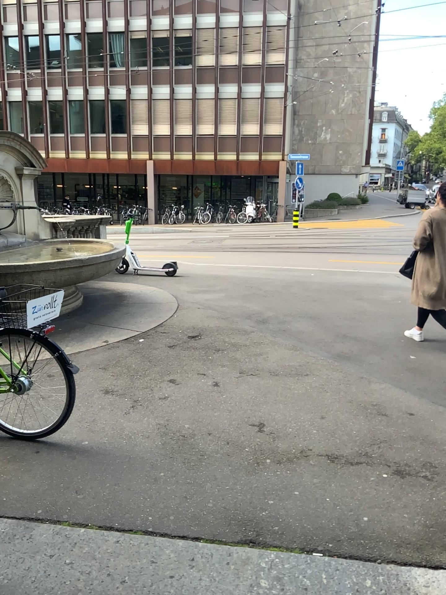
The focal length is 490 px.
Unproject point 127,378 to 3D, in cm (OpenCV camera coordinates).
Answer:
(-78, 73, 407)

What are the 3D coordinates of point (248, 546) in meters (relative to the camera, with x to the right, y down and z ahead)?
(0.11, 1.10, 2.13)

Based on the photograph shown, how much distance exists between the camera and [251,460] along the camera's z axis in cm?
285

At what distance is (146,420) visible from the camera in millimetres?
3336

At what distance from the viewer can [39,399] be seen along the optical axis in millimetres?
3557

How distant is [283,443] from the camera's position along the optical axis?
306 cm

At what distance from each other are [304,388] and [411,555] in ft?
6.26

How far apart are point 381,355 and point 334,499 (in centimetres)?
245

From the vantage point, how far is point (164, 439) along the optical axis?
308 cm

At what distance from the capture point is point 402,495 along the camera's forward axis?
2.54m

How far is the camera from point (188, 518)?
2316 mm

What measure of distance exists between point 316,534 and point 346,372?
224cm

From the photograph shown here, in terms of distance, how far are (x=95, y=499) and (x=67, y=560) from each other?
1.36ft

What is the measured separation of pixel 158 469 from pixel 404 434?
1607 millimetres

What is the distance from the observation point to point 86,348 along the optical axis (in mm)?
4777

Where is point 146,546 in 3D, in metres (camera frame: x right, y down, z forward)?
(-0.33, 1.10, 2.13)

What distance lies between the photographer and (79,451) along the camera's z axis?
9.55 ft
